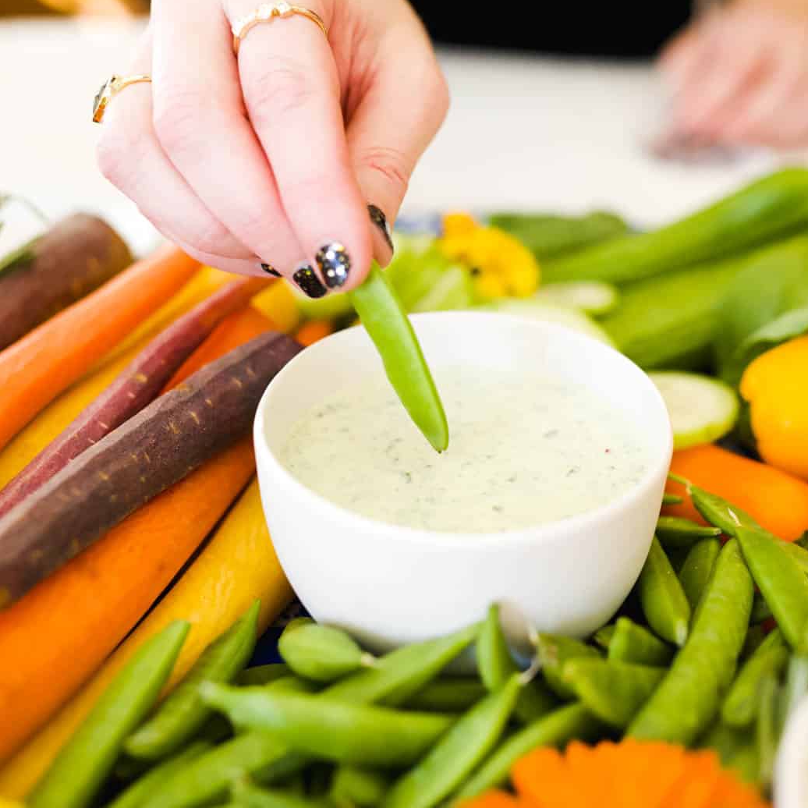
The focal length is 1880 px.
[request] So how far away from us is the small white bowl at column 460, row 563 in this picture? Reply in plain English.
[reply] From the lens, the small white bowl at column 460, row 563 is about 40.0 cm away.
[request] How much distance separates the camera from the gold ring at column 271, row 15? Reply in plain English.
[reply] The depth at the gold ring at column 271, row 15 is 45.0 cm.
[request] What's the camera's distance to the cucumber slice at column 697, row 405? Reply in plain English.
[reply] The range from the camera to the cucumber slice at column 697, row 405 is 52.1 cm.
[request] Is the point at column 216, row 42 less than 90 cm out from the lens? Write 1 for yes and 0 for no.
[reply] 1
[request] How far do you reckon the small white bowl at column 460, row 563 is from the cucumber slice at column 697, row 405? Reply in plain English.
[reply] The estimated distance from the cucumber slice at column 697, row 405 to the small white bowl at column 460, row 563 is 14.0 cm.
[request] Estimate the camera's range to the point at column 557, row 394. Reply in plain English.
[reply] Seen from the camera, the point at column 557, row 394 lies at a depth of 48.9 cm.
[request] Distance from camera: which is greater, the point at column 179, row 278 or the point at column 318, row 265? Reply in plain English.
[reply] Between the point at column 179, row 278 and the point at column 318, row 265, the object deeper in the scene is the point at column 179, row 278.
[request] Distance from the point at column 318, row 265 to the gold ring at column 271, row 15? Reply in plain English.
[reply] The direct distance between the gold ring at column 271, row 15 and the point at column 318, row 265 works out to 6.6 cm.
